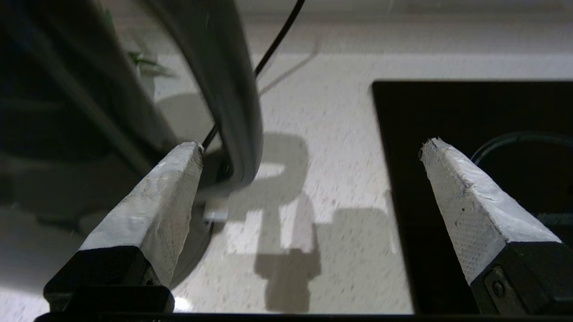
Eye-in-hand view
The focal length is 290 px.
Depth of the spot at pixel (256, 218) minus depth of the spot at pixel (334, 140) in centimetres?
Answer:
-4.1 cm.
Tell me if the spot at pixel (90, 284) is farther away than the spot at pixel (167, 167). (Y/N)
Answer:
N.
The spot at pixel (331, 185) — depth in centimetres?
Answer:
28.4 cm.
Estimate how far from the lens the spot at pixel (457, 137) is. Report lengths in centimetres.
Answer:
31.0 cm.
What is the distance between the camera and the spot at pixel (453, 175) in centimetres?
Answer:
9.9 cm.
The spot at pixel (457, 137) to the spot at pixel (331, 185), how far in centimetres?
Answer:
15.0 cm.
